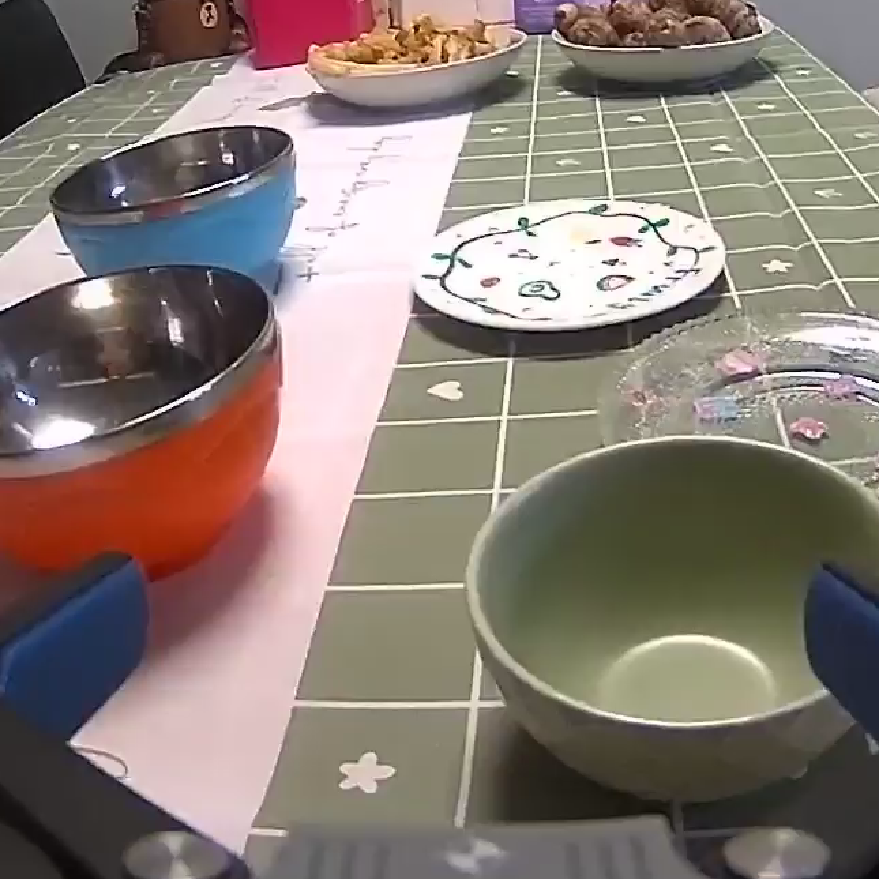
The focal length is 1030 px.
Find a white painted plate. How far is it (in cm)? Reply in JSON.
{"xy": [582, 260], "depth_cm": 49.1}
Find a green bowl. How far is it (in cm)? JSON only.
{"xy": [635, 593], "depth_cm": 25.6}
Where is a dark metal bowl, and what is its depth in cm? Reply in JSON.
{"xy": [90, 371], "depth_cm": 35.3}
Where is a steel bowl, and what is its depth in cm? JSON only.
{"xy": [90, 446], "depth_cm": 25.7}
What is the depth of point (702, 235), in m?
0.487
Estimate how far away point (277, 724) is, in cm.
25.2
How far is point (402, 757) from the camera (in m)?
0.238
